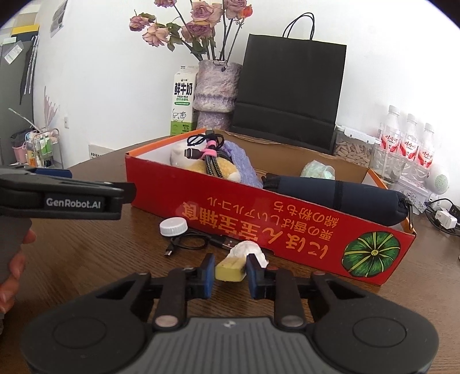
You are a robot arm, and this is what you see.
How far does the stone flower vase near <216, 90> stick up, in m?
0.23 m
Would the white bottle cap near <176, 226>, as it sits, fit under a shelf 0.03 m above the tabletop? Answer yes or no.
yes
